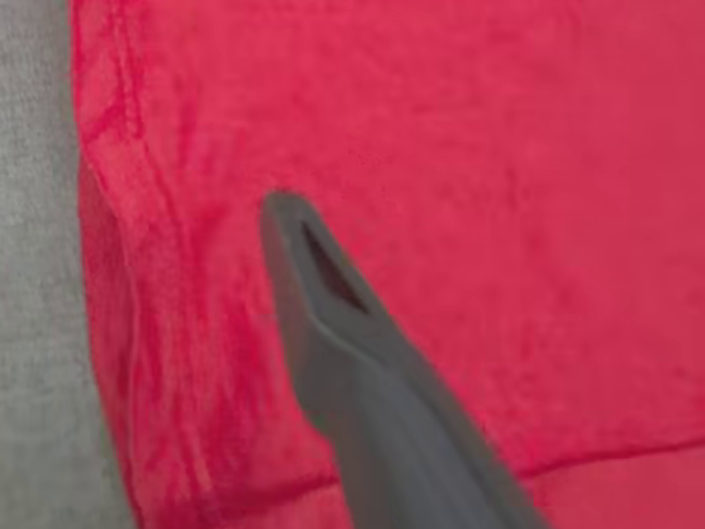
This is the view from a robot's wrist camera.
est. distance the surface at (265, 178) to the surface at (647, 74) (meters):
0.103
direct distance the surface at (284, 268)–the surface at (343, 89) (meters):
0.093
spatial distance the surface at (583, 15) to the surface at (612, 508) (meters):
0.117
the surface at (343, 89) distance from lens (meters):
0.177
more distant of the surface at (284, 268) / the surface at (265, 178):
surface at (265, 178)
